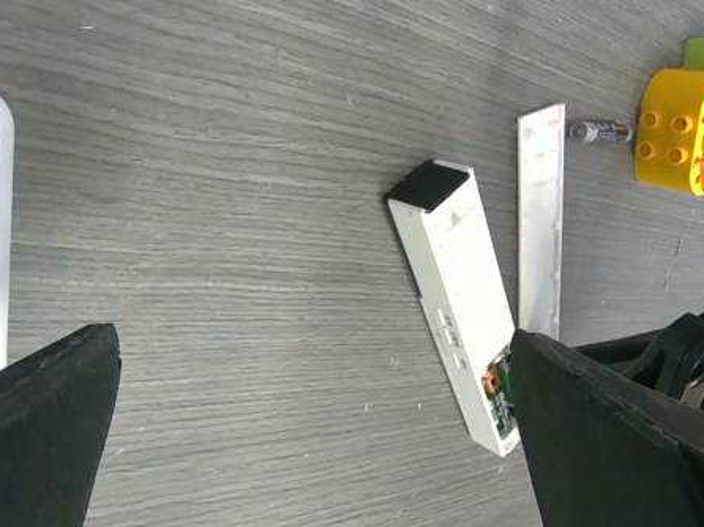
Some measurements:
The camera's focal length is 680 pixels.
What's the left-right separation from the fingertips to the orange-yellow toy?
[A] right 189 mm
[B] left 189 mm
A

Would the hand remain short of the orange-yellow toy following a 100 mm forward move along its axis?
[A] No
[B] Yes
B

